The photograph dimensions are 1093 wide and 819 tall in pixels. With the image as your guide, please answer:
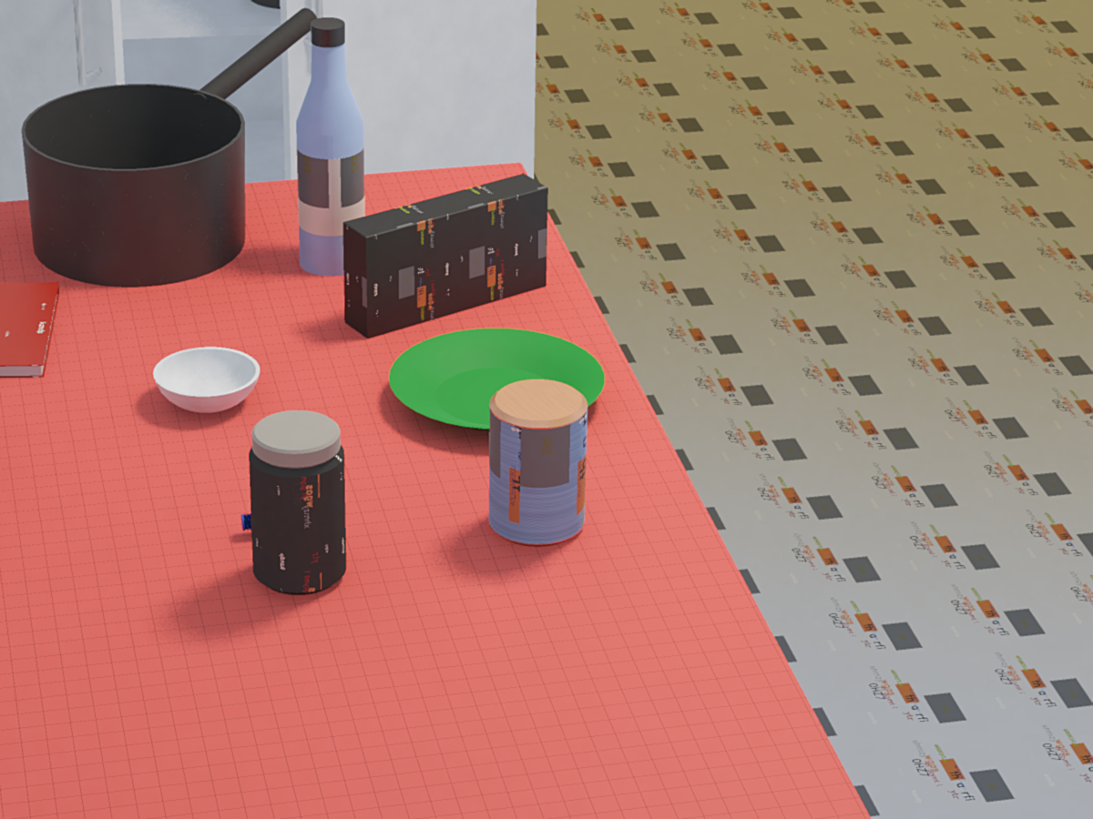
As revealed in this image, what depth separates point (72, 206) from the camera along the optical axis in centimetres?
264.7

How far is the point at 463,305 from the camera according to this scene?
264.0cm

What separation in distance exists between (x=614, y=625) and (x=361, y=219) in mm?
540

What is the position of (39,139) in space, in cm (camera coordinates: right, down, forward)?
(-46.4, -24.7, 274.5)

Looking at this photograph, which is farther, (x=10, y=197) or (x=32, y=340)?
(x=10, y=197)

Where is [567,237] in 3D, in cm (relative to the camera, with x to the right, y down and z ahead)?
(3.4, -27.6, 479.1)

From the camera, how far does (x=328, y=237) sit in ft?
8.80

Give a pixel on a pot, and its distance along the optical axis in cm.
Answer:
(144,205), 263.6 cm

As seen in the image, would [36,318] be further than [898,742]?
No

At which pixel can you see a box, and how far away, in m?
(444, 255), 2.605 m

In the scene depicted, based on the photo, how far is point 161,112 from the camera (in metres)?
2.80

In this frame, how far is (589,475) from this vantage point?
2.39m

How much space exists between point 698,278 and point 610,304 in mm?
168

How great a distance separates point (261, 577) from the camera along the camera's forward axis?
2225 millimetres

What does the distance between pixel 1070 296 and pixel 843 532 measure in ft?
2.74

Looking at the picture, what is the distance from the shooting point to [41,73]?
12.682ft

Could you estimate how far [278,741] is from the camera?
206.0 centimetres

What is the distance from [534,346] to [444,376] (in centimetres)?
8.4

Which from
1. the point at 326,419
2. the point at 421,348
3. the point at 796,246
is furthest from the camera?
the point at 796,246
